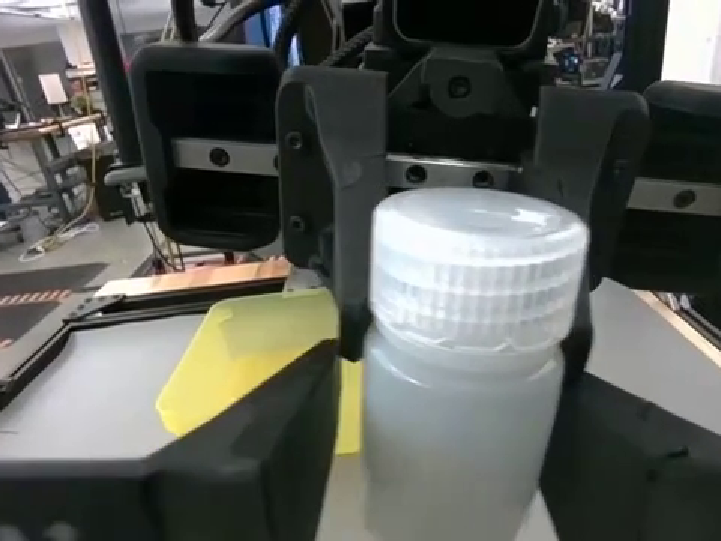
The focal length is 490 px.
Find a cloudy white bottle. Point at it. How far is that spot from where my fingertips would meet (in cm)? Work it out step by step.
Where the fingertips would meet: pixel (427, 360), depth ≈ 11.0 cm
Cloudy white bottle: pixel (461, 346), depth ≈ 6.7 cm
Ahead = object depth − fingertip depth = 6.7 − 11.0 = -4.3 cm
Right of the fingertips ≈ 0.1 cm
Down from the fingertips ≈ -0.9 cm
Total distance = √(ahead² + right² + down²) = √((-4.3)² + 0.1² + (-0.9)²) = 4.4 cm
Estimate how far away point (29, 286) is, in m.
2.913
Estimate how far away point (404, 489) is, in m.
0.079
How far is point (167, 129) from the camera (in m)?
0.144
